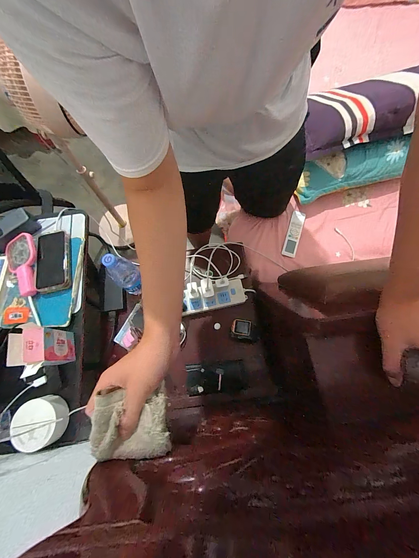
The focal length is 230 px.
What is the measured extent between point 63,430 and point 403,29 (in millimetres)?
2303

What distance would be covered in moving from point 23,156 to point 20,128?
198 millimetres

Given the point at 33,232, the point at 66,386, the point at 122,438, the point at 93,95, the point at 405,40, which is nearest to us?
the point at 93,95

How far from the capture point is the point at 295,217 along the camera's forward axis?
0.85 metres

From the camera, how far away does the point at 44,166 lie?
1555 millimetres

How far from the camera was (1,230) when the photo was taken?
579 mm

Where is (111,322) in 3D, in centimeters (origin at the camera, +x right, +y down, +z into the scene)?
(-28.2, 12.6, 65.1)

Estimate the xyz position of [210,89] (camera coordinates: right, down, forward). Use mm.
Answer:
(1, -220, 264)

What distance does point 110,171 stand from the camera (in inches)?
65.80

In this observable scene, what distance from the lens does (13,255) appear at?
57.6 centimetres

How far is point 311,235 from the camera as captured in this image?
844mm

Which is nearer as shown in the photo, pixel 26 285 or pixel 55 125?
pixel 26 285

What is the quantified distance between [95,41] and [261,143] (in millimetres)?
382

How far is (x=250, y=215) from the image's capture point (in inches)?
34.89

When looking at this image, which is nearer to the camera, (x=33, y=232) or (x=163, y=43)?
(x=163, y=43)

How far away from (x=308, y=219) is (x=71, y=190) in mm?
1715

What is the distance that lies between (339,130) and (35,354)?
39.42 inches

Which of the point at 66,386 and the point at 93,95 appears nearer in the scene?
the point at 93,95

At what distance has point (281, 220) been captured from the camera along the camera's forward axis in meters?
0.86

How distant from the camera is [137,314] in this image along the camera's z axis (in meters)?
0.66

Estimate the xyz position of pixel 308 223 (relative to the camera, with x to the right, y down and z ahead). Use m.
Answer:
(0.372, -0.210, 0.853)

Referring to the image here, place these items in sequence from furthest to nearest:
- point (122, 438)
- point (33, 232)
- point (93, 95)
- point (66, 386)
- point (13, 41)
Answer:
1. point (33, 232)
2. point (66, 386)
3. point (122, 438)
4. point (93, 95)
5. point (13, 41)

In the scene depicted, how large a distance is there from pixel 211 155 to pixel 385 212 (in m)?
0.73
